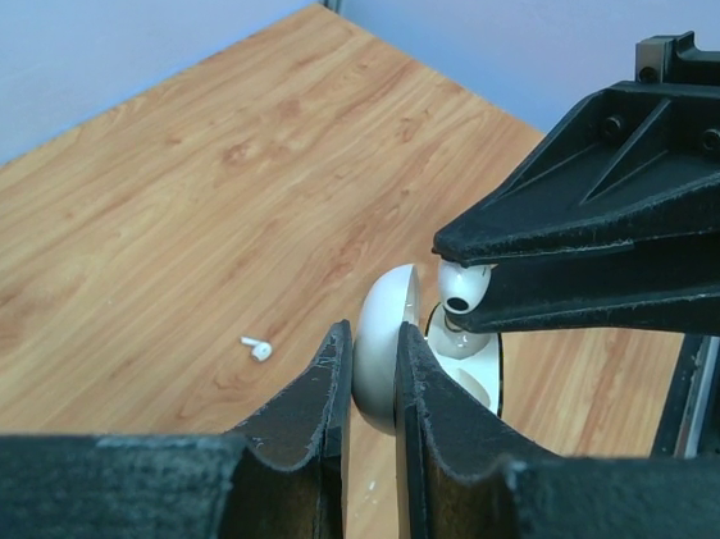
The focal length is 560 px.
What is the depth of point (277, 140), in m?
0.69
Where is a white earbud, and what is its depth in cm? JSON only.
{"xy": [464, 281], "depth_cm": 14.8}
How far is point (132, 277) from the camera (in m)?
0.53
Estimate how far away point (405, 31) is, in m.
0.90
